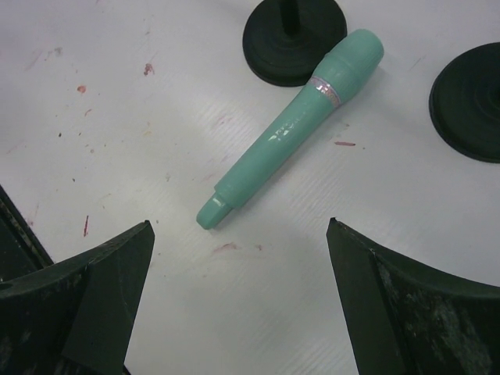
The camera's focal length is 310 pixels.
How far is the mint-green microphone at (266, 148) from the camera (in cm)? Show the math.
True size ~ 23.2 cm
Edge pixels: (197, 218), (378, 37)
Size in pixels = sqrt((378 - 197)**2 + (218 - 37)**2) = 256 px
Depth = focal length * true size / size in pixels = 310 * 23.2 / 256 = 28.1 cm
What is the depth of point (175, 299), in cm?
30.6
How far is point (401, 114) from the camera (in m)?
0.29
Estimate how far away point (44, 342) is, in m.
0.07
